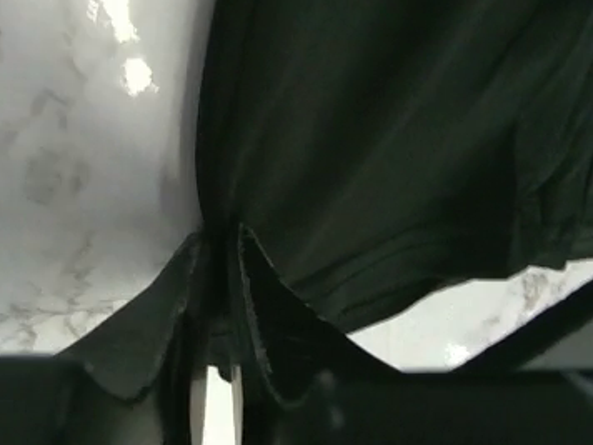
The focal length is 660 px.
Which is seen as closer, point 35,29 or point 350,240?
point 35,29

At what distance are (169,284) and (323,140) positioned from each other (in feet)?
0.194

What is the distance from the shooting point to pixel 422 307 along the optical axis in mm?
230

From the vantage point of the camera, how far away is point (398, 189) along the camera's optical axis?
181 millimetres

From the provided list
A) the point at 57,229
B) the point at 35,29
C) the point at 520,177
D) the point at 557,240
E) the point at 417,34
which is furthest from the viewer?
the point at 557,240

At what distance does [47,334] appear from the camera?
0.140 m

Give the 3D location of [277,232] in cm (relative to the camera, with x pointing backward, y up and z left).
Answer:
(-16.1, -0.2, 0.5)

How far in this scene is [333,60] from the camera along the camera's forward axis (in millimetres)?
140

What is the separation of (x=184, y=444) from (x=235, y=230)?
60mm

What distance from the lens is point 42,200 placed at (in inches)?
4.66

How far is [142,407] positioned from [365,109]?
0.377 ft

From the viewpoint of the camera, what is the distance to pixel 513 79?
0.177 metres

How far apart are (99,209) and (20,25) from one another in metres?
0.042

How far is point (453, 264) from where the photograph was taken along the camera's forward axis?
21.2 cm

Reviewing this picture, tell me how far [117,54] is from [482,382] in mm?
92

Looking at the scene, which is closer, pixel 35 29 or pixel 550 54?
pixel 35 29

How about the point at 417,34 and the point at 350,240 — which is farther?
the point at 350,240

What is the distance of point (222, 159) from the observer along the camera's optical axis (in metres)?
0.137

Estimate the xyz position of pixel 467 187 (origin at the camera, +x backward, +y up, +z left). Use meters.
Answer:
(-0.199, 0.011, -0.050)

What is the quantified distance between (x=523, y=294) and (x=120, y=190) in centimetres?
19.2

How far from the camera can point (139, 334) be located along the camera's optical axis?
0.287 feet

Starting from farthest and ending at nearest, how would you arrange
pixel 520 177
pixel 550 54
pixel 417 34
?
pixel 520 177
pixel 550 54
pixel 417 34

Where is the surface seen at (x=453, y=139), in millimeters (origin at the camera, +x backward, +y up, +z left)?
(-180, 23, -42)
